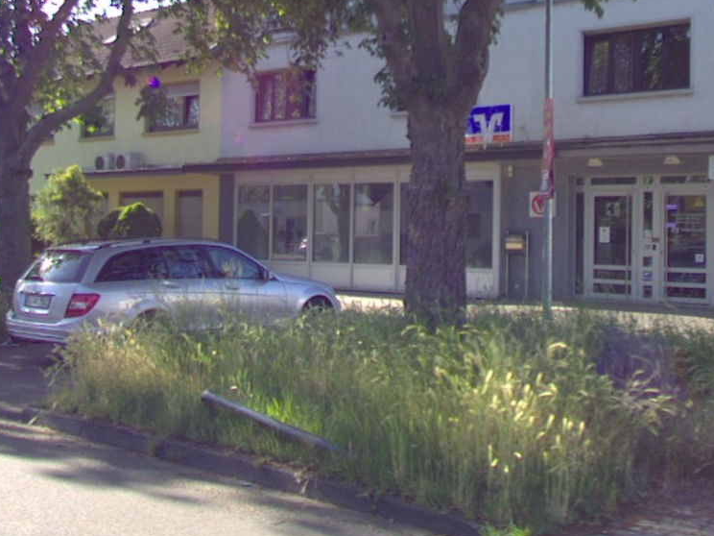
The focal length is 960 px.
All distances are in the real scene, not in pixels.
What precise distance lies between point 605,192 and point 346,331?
42.5 feet

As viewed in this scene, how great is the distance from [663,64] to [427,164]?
1376cm

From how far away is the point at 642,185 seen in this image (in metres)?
18.9

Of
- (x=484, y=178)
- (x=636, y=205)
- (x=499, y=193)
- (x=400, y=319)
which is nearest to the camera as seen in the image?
(x=400, y=319)

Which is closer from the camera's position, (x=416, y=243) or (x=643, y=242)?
(x=416, y=243)

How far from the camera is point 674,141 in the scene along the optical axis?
18.2 m

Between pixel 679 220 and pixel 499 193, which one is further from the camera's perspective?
pixel 499 193

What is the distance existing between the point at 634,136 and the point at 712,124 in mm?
1481

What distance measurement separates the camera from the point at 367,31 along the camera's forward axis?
337 inches

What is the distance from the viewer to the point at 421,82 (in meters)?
8.65

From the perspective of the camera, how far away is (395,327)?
8.30m

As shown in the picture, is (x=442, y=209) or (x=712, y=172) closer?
(x=442, y=209)

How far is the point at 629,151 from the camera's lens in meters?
17.3

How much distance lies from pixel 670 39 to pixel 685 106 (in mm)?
3418

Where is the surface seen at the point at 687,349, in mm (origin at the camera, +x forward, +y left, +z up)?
(7055, -2387, -556)

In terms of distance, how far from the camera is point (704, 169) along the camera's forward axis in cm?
1786

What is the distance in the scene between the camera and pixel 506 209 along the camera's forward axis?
2997cm

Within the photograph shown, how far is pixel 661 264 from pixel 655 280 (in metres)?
0.31

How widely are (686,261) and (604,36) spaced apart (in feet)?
18.8

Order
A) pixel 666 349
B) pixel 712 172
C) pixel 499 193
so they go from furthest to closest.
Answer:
pixel 499 193
pixel 712 172
pixel 666 349

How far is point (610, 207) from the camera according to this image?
63.3 feet

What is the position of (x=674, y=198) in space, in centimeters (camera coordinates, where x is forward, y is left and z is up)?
(1850, -608, 131)

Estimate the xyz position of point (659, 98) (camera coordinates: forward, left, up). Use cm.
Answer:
(1830, -580, 316)
